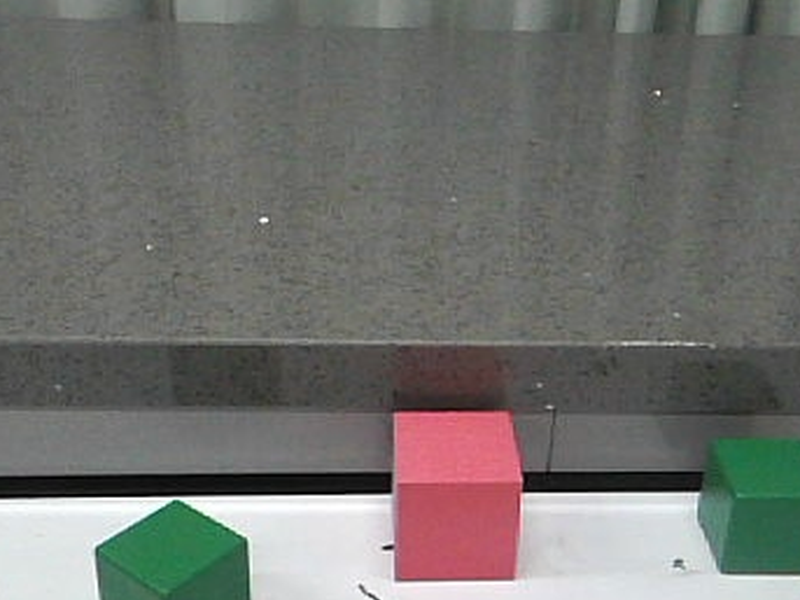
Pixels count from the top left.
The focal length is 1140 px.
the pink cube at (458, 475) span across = 0.058 m
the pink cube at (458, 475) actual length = 0.082 m
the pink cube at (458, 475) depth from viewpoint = 0.532 m
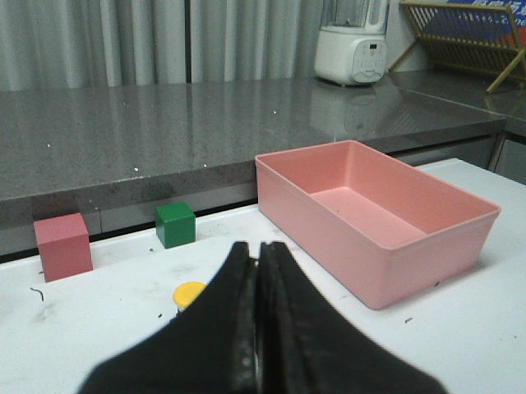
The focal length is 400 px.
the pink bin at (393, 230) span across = 0.349 m
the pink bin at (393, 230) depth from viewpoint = 0.701 m
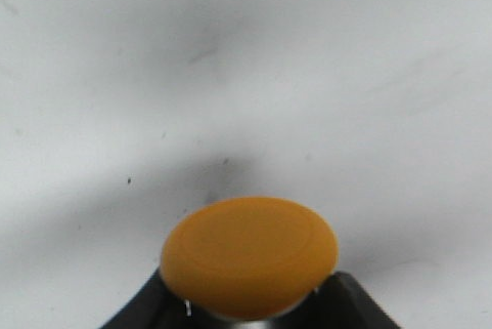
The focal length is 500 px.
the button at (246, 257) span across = 0.039 m
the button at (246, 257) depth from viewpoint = 0.105 m
